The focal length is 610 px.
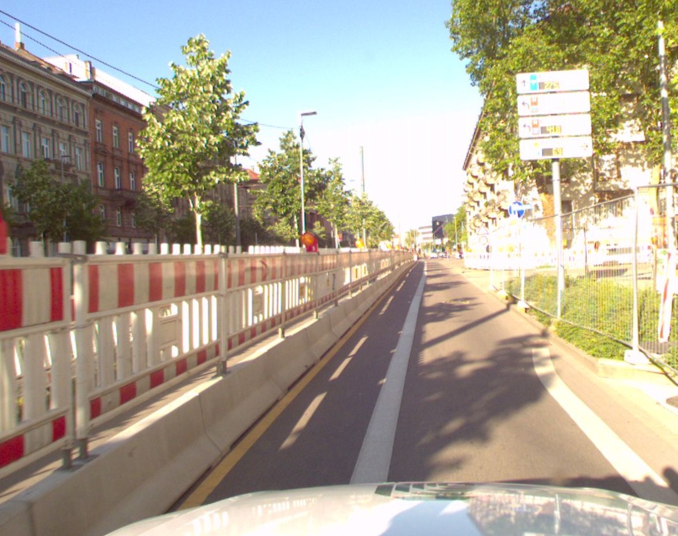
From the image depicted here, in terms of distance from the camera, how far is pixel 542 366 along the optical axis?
25.6 ft

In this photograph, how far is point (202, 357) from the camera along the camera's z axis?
5.03 metres

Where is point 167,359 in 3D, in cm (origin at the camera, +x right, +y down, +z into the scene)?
(-114, 62, 440)

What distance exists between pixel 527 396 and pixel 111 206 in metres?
58.1

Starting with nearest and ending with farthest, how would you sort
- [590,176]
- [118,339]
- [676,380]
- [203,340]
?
1. [118,339]
2. [203,340]
3. [676,380]
4. [590,176]

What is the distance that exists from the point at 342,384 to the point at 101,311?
13.6 ft

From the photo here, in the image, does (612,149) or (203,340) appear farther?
(612,149)

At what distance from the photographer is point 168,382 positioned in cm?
438

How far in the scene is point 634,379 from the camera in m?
6.67

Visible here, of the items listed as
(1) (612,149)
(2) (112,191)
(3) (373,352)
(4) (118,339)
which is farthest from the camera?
(2) (112,191)

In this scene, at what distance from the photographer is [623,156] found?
38421mm

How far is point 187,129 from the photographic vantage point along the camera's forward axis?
12.4 m

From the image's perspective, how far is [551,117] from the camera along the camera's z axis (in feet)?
48.6

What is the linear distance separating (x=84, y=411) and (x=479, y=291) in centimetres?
1943

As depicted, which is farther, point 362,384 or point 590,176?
point 590,176

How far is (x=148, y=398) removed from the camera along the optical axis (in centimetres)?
406

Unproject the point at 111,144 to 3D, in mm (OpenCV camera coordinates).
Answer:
(-20786, -11436, 60025)

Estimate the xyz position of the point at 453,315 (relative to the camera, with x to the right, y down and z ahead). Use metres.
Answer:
(2.74, 1.11, 14.01)

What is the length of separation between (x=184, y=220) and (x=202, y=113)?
176 ft

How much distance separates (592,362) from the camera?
288 inches

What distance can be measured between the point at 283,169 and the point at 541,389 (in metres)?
17.7

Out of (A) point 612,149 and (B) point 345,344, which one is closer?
(B) point 345,344

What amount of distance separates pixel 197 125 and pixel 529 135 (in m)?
8.02
